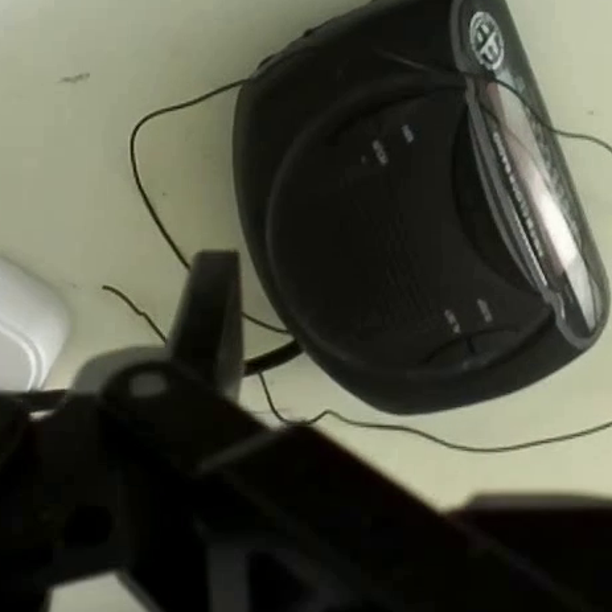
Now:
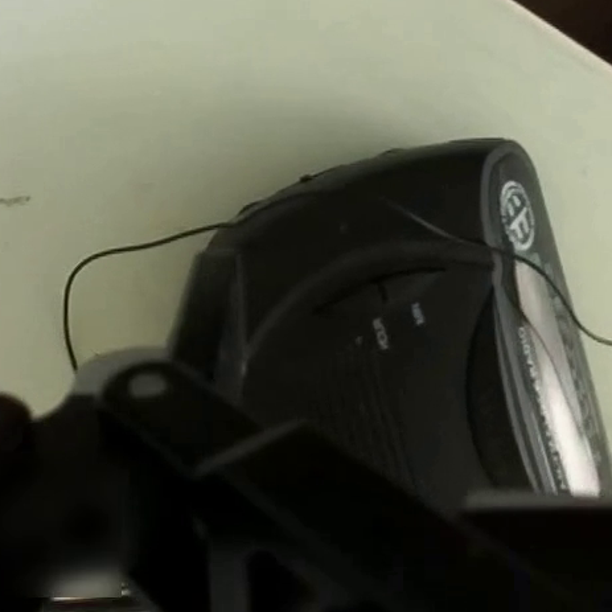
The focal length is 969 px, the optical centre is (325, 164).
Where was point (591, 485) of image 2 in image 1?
[571, 252]
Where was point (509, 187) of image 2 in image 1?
[477, 18]
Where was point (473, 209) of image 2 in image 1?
[446, 43]
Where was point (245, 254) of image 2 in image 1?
[265, 104]
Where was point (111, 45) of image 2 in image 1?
out of view
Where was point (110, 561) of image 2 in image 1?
on the gripper
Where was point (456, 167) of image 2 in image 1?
[428, 9]
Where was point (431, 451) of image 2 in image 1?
[430, 237]
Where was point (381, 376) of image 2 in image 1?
[384, 185]
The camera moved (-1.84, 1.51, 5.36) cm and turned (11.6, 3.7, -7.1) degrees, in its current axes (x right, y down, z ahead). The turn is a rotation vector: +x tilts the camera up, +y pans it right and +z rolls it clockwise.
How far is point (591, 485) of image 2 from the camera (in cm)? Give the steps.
In image 1: (571, 252)
Lens distortion: small
With the camera's turn undone = (571, 252) rotated by (-11.6, -3.7, 7.1) degrees = (489, 481)
Disparity in x = 489 - 591 = -102 px
Pixels from centre = 489 - 325 = 164 px
Depth = (focal length · move right - pixels from centre · move ahead) / disparity = (969 · (-1.84) - 164 · 5.36) / (-102) = (-1782.96 - 879.04) / (-102) = -2662 / (-102) = 26.1 cm
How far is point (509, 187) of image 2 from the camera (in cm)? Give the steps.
In image 1: (477, 18)
Lens distortion: small
With the camera's turn undone = (477, 18) rotated by (-11.6, -3.7, 7.1) degrees = (417, 231)
Disparity in x = 417 - 509 = -92 px
Pixels from centre = 417 - 325 = 92 px
Depth = (focal length · move right - pixels from centre · move ahead) / disparity = (969 · (-1.84) - 92 · 5.36) / (-92) = (-1782.96 - 493.12) / (-92) = -2276.08 / (-92) = 24.7 cm
